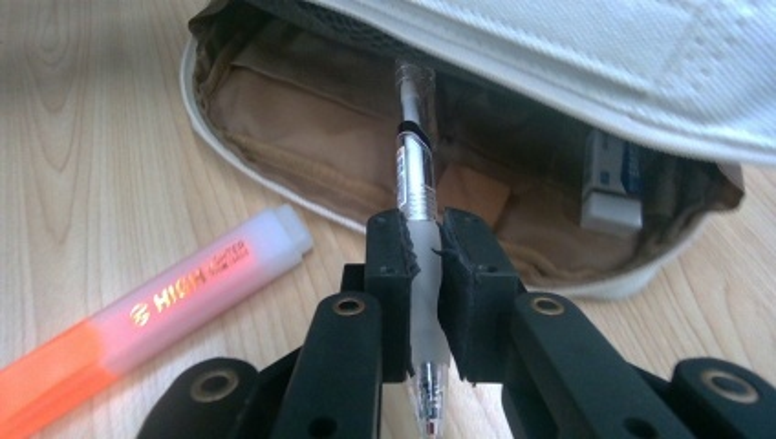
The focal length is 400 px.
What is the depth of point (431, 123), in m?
0.122
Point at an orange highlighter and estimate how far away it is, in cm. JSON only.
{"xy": [72, 368], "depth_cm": 13.2}
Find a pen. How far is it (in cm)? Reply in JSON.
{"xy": [416, 192], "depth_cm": 9.9}
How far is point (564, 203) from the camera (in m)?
0.152
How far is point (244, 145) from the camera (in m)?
0.174
